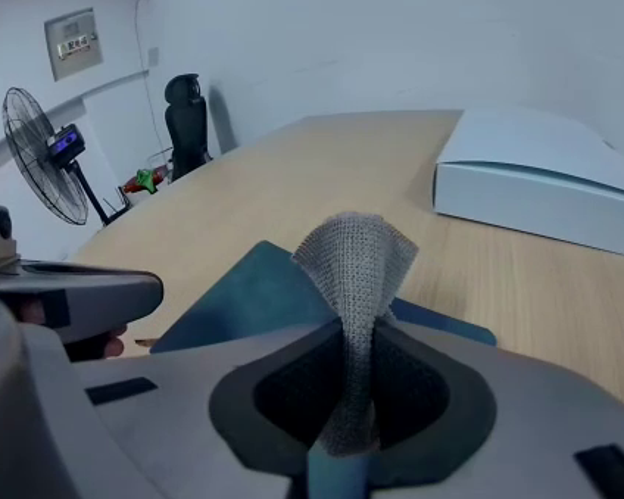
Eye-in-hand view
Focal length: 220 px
Of the two, the surface at (x=523, y=281) and the grey knitted cloth at (x=358, y=270), the farther is the surface at (x=523, y=281).
The depth of the surface at (x=401, y=121) is 53.1cm.
The camera sees the surface at (x=336, y=128) at a depth of 60.8cm.
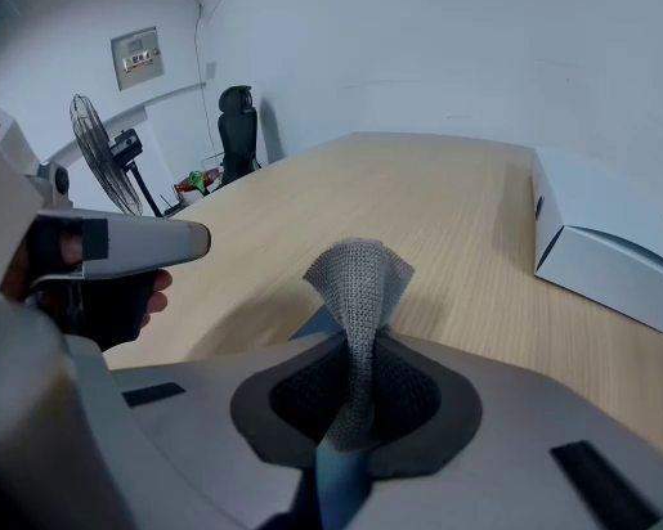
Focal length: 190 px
Of the two, the surface at (x=198, y=344) and the table at (x=462, y=223), the farther is the table at (x=462, y=223).
The depth of the surface at (x=246, y=218) is 32.6cm.
The camera sees the surface at (x=519, y=299) at a depth of 11.8cm.
